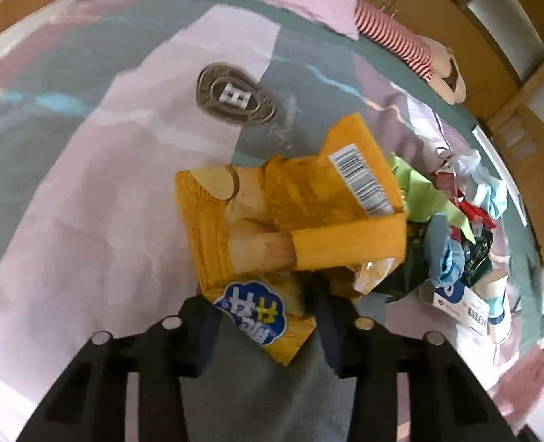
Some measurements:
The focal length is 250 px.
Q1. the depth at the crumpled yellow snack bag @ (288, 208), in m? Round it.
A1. About 0.11 meters.

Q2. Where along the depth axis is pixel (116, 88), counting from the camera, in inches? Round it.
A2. The camera is 6 inches from pixel (116, 88).

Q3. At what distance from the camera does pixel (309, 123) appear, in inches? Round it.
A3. Looks like 9 inches.

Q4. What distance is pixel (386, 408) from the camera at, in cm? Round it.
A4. Close to 4 centimeters.

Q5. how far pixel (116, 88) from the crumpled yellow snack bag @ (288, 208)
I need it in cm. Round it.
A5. Looks like 18 centimeters.

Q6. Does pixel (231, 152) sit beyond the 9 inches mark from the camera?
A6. Nope.

